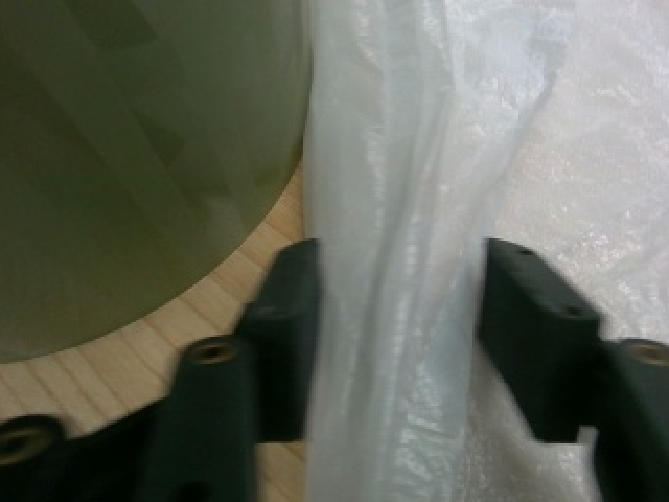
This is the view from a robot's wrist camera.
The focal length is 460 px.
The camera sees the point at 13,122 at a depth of 6 cm.
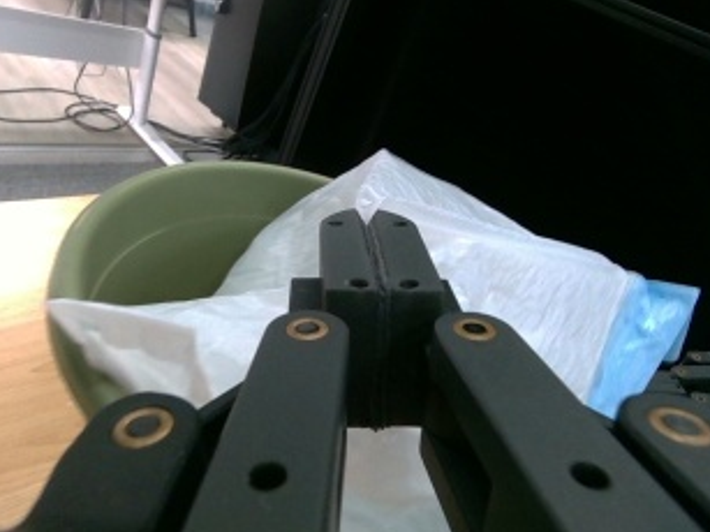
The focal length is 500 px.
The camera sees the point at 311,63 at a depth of 157 cm.
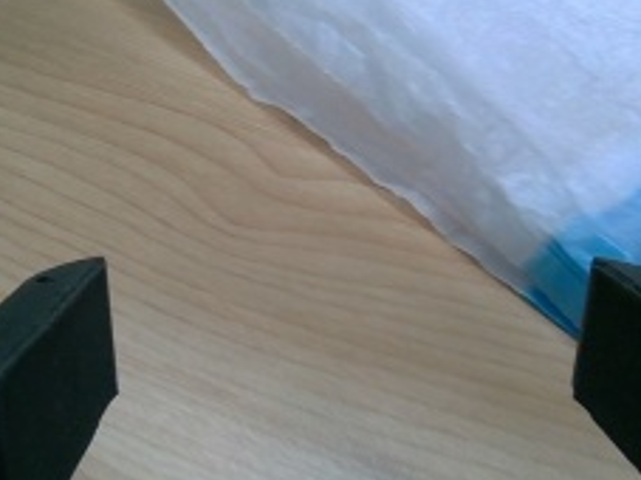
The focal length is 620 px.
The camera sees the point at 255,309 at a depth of 16 cm.
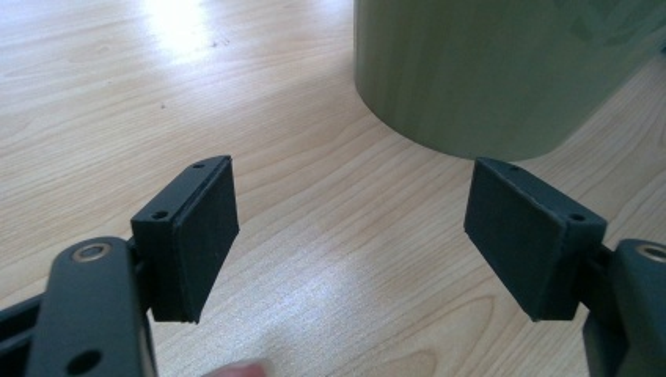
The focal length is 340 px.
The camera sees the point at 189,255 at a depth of 8 cm.
